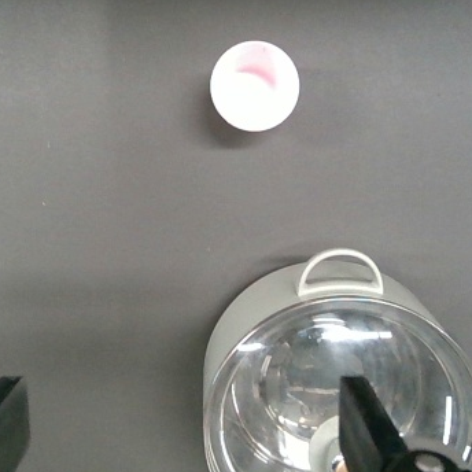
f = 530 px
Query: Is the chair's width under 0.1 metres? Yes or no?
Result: There isn't a chair in this view.
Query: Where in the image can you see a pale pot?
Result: x=239, y=331
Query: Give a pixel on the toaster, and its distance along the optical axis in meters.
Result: I can't see the toaster here.
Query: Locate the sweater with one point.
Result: I'd need a view that shows the sweater, and this one doesn't.
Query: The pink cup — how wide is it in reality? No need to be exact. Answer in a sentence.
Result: A gripper closing on the pink cup needs an opening of about 0.08 metres.
